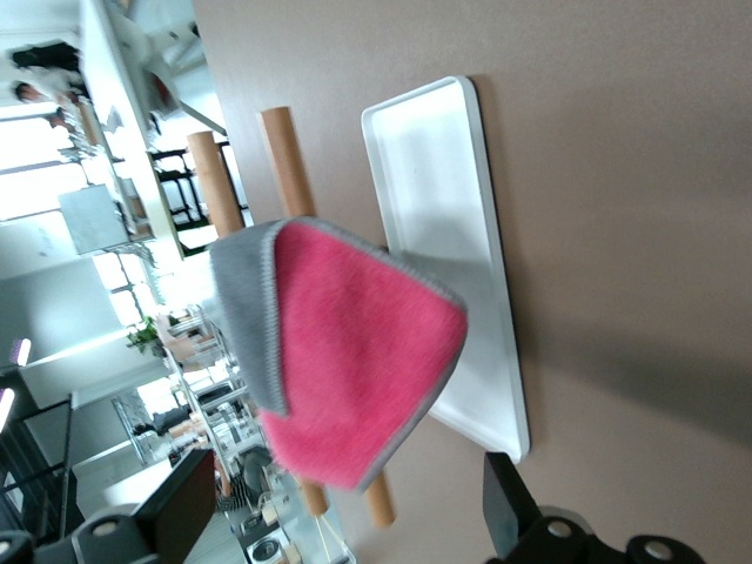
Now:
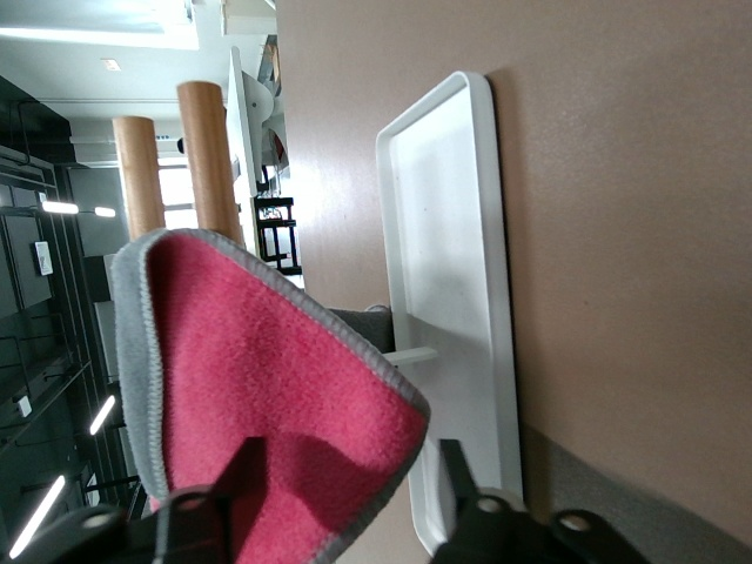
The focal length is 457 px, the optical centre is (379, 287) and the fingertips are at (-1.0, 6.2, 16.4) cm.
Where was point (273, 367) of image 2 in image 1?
[362, 302]
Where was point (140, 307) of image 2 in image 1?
[260, 278]
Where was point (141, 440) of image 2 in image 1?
[262, 373]
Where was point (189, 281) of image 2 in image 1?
[294, 254]
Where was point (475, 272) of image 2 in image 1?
[470, 214]
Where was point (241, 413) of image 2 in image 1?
[344, 337]
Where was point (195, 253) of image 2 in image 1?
[296, 234]
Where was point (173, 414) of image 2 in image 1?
[288, 349]
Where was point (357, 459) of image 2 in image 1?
[431, 349]
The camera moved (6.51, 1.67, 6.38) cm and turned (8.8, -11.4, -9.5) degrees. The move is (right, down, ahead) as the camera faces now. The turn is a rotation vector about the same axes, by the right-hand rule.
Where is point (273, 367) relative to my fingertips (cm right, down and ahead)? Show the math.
Match in image 1: (362, 302)
Lens distortion: small
Corrected for the turn = (362, 302) rotated by (-8.8, 11.4, 9.5) degrees = (446, 378)
Parallax in x = 446 − 273 = 173 px
Pixels from centre = 446 − 379 = 67 px
Depth = (focal length × move right − pixels from centre × move ahead) ÷ parallax = (457 × 6.51 − 67 × 6.38) ÷ 173 = (2975.07 − 427.46) ÷ 173 = 2547.61 ÷ 173 = 14.7 cm
Right of the camera = (x − centre x) × depth ÷ focal length = (273 − 379) × 14.7 ÷ 457 = -3.4 cm
Down from the camera = (y − centre y) × depth ÷ focal length = (367 − 287) × 14.7 ÷ 457 = 2.6 cm
From the fingertips = (right, down, depth) − fingertips = (-3.4, 2.6, 14.7) − (-1.0, 6.2, 16.4) = (-2.4, -3.6, -1.7) cm
Would closing now pinch that exact spot? no
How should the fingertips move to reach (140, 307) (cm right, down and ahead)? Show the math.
Match in image 1: (260, 278)
Lens distortion: small
Corrected for the turn = (260, 278) rotated by (-8.8, 11.4, 9.5) degrees = (350, 336)
Parallax in x = 350 − 140 = 210 px
Pixels from centre = 350 − 379 = -29 px
Depth = (focal length × move right − pixels from centre × move ahead) ÷ parallax = (457 × 6.51 − (-29) × 6.38) ÷ 210 = (2975.07 − (-185.02)) ÷ 210 = 3160.09 ÷ 210 = 15.0 cm
Right of the camera = (x − centre x) × depth ÷ focal length = (140 − 379) × 15.0 ÷ 457 = -7.8 cm
Down from the camera = (y − centre y) × depth ÷ focal length = (307 − 287) × 15.0 ÷ 457 = 0.7 cm
From the fingertips = (right, down, depth) − fingertips = (-7.8, 0.7, 15.0) − (-1.0, 6.2, 16.4) = (-6.8, -5.5, -1.4) cm
Would closing now pinch that exact spot? no
